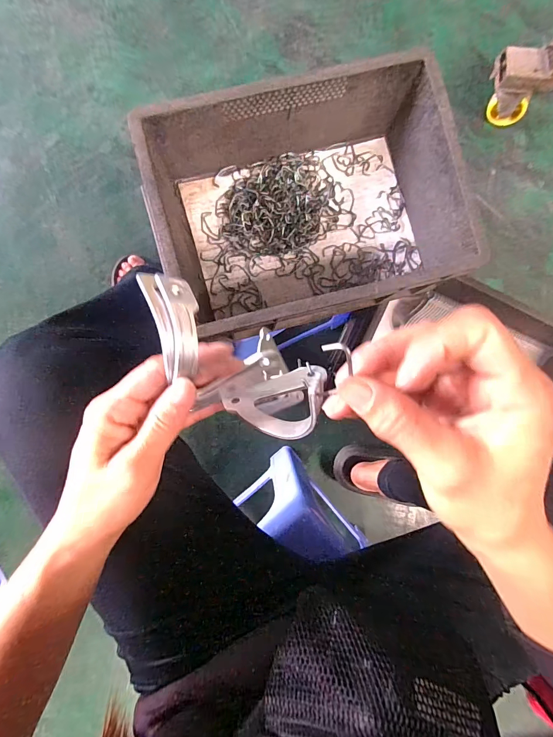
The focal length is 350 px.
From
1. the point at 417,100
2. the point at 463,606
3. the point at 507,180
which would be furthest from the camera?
the point at 507,180

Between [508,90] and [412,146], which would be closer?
[412,146]

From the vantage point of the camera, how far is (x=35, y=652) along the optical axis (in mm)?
216

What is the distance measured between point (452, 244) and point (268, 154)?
260mm

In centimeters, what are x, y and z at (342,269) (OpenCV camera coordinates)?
(9.1, -13.7, 48.0)

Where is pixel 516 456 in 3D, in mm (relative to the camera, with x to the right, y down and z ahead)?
(95, 35, 138)

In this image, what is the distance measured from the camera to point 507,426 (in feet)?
0.456

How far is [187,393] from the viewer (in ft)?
0.627

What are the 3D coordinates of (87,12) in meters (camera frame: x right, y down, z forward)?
(-0.387, -0.730, 0.713)

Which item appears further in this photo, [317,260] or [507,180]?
[507,180]

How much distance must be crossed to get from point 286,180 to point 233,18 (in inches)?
22.45

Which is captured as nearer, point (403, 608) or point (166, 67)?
point (403, 608)

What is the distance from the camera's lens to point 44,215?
0.695 metres

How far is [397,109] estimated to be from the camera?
0.445 m

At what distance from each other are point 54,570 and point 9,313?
0.656 m

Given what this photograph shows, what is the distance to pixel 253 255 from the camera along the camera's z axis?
1.548 ft

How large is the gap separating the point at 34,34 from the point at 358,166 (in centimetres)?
75.9

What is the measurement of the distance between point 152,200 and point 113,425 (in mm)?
261

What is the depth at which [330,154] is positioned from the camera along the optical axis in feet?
1.571

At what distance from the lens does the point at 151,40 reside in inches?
28.31

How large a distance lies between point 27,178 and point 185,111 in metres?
0.535

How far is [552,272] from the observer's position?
0.796 metres

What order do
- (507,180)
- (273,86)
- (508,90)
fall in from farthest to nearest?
(507,180), (508,90), (273,86)
